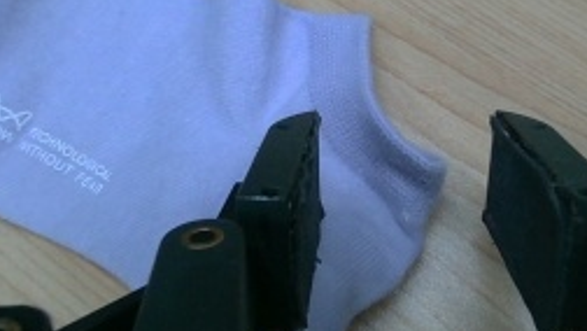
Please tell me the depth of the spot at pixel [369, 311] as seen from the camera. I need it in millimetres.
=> That's 115 mm.
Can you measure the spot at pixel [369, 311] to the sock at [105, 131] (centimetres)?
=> Roughly 8.4 cm in a straight line.
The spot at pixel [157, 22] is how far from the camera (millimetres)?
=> Around 156 mm.
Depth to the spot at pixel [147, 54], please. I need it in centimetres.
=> About 15.2 cm.
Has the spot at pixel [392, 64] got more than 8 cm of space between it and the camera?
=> yes
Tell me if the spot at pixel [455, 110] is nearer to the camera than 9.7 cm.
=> no
